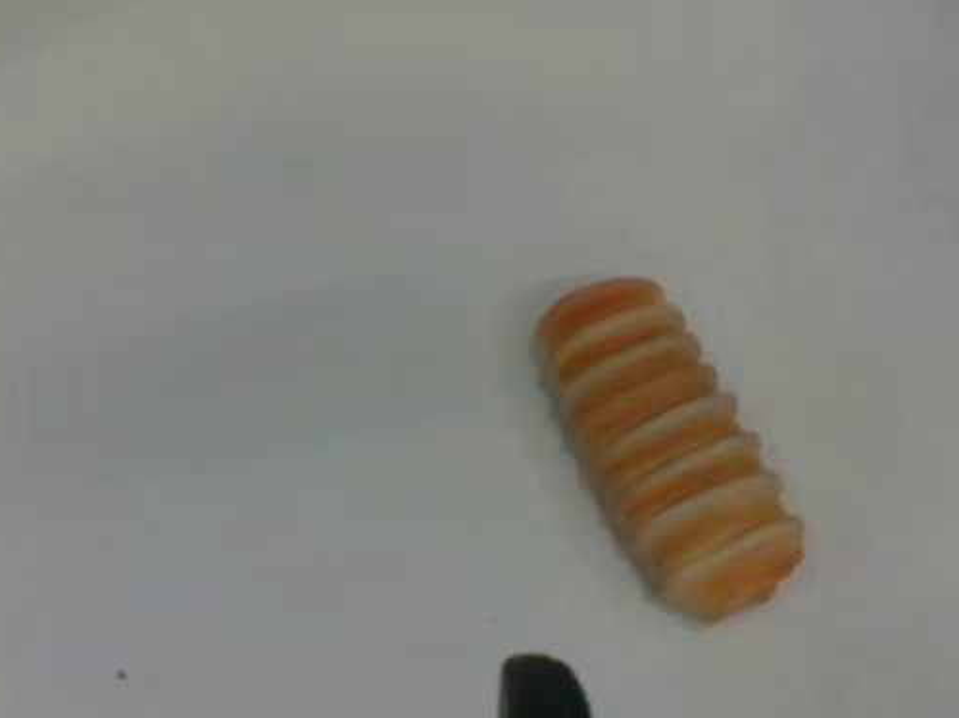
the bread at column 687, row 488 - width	6 cm.
